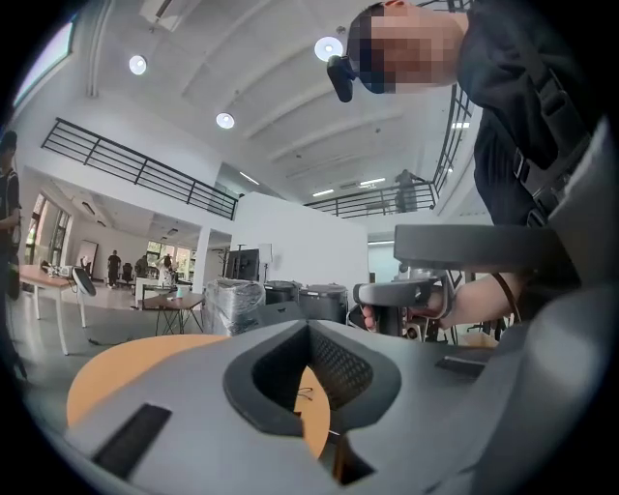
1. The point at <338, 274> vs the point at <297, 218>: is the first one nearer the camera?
yes
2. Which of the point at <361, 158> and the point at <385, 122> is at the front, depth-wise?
the point at <385, 122>
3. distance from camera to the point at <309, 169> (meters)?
7.02 m
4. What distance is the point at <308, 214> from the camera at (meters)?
3.45 m
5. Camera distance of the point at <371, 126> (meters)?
4.27 m
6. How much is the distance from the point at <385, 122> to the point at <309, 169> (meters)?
4.14 m
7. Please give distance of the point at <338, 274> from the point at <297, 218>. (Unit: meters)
1.70 m
